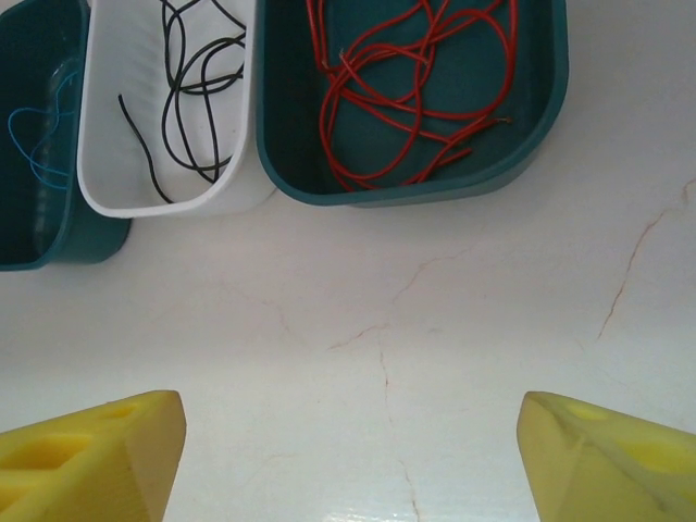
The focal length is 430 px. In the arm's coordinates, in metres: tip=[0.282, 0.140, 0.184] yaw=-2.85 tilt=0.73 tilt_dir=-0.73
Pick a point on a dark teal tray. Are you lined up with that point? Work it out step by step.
Dark teal tray: at (290, 86)
Where the gripper would land, going straight down: (475, 355)
Error right in the image: about -0.104 m
Error up in the image: about 0.170 m
Image right, in the arm's axes = (cos(yaw), sin(yaw)) = (cos(-2.85), sin(-2.85)) = (-0.958, -0.287)
Image up, in the arm's axes = (-sin(yaw), cos(yaw)) = (0.287, -0.958)
Move = error right * image right + error up * image up = -0.104 * (-0.958, -0.287) + 0.170 * (0.287, -0.958) = (0.148, -0.133) m
Goal = tip + move = (0.282, 0.140) + (0.148, -0.133) = (0.430, 0.007) m
Length of the move = sqrt(0.148^2 + (-0.133)^2) = 0.199 m
Lined up (within 0.02 m)? 0.199 >= 0.02, so no
